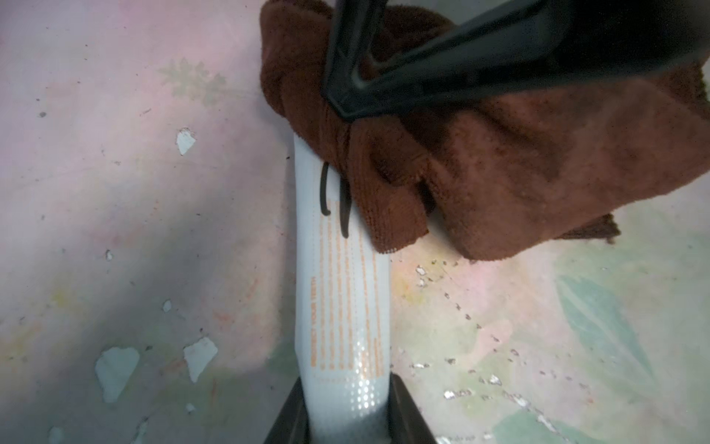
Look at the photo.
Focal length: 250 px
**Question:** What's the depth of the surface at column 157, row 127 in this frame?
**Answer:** 121 mm.

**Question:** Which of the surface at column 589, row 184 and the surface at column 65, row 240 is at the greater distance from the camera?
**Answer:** The surface at column 65, row 240.

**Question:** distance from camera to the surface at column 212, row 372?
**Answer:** 103 mm.

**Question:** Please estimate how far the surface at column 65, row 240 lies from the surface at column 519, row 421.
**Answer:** 210 mm.

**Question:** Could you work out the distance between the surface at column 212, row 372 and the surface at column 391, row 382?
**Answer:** 74 mm.

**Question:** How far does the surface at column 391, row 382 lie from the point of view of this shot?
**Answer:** 86 mm.

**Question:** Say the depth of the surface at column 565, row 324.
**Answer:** 106 mm.

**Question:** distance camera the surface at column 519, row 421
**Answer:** 100 mm.

